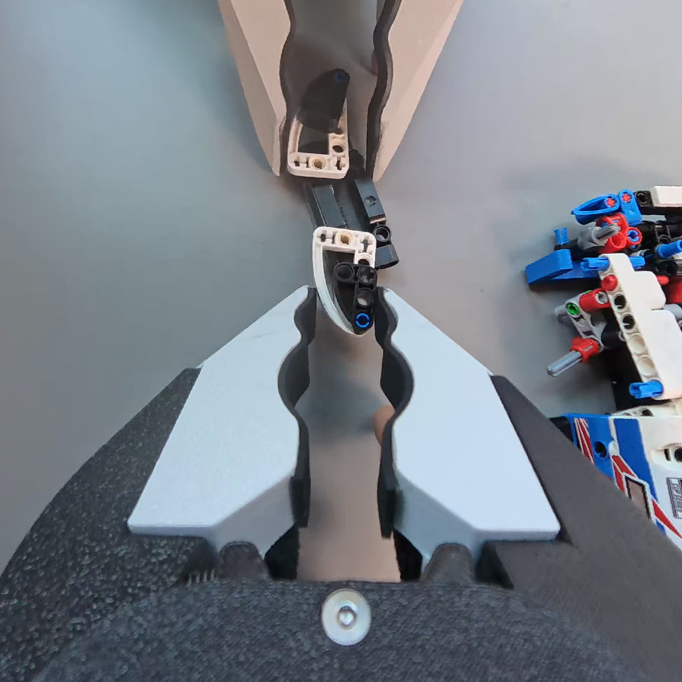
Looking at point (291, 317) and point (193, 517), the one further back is point (291, 317).
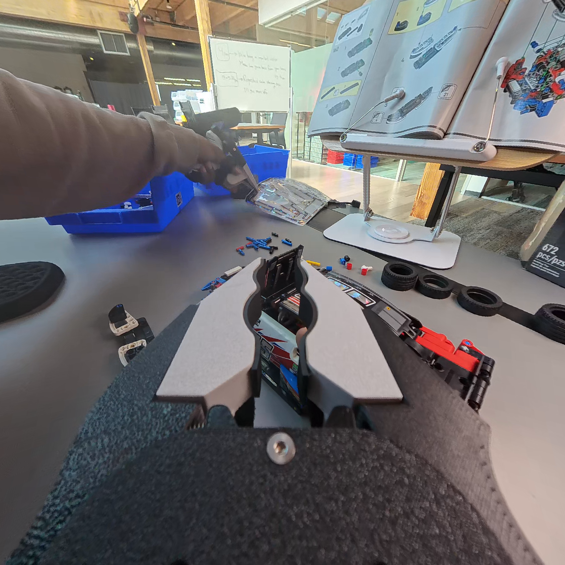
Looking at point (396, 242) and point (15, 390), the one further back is point (396, 242).
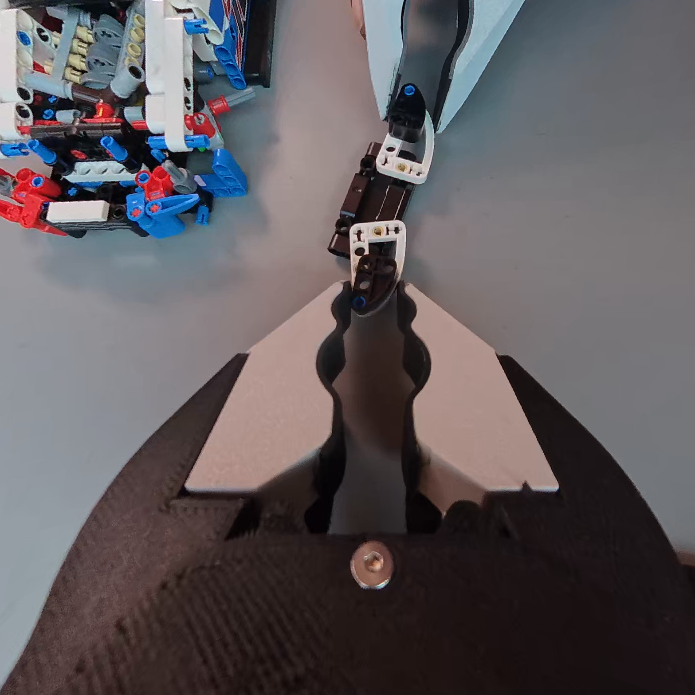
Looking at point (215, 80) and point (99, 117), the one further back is point (215, 80).
